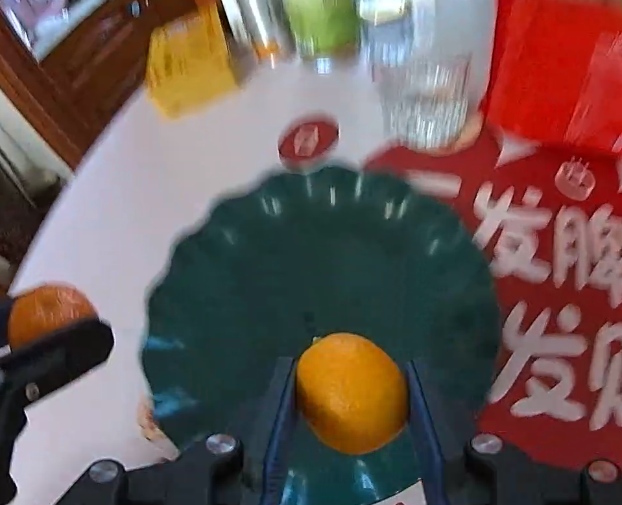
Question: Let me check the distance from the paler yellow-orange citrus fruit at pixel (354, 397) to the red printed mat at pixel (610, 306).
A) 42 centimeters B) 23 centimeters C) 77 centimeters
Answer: B)

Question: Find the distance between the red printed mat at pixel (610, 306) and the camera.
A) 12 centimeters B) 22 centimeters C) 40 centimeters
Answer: B)

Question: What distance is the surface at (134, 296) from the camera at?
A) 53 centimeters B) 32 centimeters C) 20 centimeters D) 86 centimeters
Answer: B)

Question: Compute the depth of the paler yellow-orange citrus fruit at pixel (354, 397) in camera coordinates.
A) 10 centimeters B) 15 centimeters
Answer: A)

